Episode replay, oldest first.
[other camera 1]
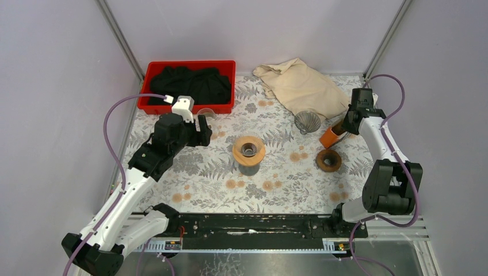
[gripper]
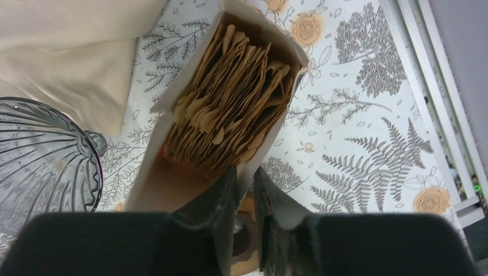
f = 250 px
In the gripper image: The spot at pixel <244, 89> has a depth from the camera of 15.0 centimetres.
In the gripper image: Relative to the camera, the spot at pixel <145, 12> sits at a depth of 20.4 centimetres.
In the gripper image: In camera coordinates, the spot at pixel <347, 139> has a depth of 26.2 centimetres.
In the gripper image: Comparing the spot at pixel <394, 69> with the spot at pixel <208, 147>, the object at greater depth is the spot at pixel <394, 69>.
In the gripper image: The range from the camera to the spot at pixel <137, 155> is 26.3 centimetres.
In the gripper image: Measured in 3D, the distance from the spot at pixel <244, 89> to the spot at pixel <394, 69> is 18.2 centimetres.
